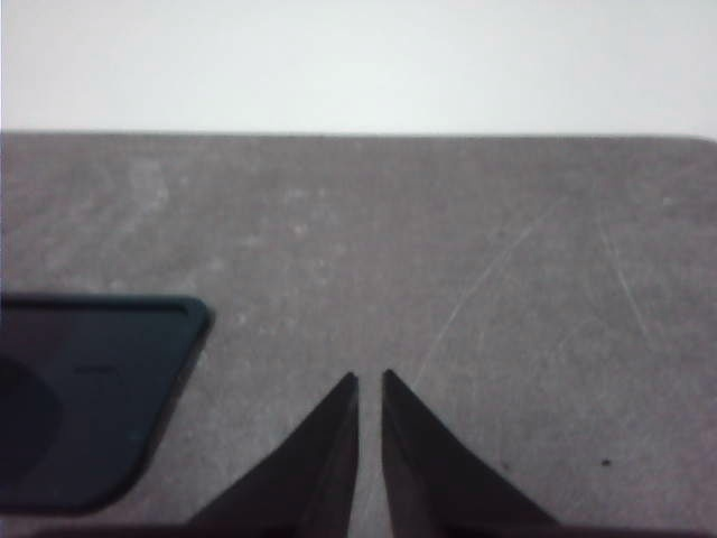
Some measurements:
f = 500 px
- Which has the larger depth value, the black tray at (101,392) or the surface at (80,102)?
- That would be the surface at (80,102).
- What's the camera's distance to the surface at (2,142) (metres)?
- Around 0.647 m.
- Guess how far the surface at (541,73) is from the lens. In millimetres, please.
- 671 mm.
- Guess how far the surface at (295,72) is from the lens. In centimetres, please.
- I'd estimate 66.4 cm.
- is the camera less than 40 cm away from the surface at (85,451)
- yes
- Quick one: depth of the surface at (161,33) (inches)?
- Around 25.0 in.
